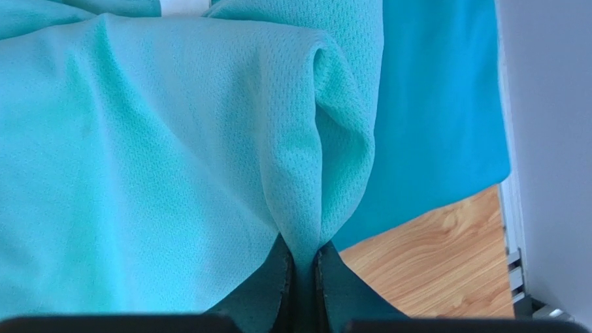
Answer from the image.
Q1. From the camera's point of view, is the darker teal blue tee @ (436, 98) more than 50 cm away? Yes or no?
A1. no

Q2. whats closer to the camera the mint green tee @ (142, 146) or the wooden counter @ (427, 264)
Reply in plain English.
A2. The mint green tee is nearer.

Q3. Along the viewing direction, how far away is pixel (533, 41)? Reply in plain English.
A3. About 34.4 cm from the camera.

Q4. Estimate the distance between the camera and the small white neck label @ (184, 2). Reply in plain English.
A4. I'd estimate 20.9 cm.

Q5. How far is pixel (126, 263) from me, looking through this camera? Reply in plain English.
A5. Maybe 21.2 cm.

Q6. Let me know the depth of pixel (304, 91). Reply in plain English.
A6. It's roughly 12.2 cm from the lens.

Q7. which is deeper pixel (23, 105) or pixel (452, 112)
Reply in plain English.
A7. Pixel (452, 112) is the farther one.

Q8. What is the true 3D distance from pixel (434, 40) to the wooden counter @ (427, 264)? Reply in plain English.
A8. Close to 17.0 cm.

